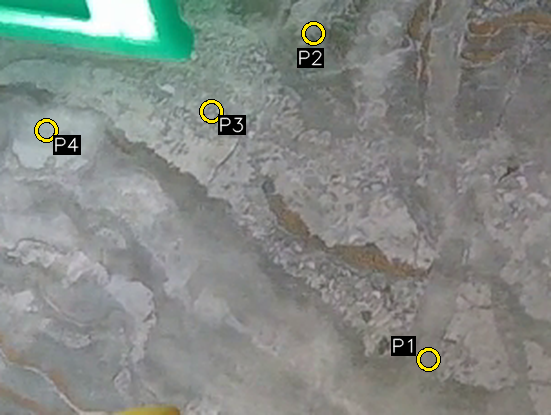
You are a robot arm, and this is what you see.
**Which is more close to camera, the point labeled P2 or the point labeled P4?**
point labeled P2

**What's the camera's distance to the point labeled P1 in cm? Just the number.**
13.7

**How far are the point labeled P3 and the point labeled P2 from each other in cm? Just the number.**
2.9

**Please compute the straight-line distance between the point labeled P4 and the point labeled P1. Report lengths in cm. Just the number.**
10.4

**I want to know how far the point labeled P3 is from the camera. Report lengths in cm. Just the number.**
16.1

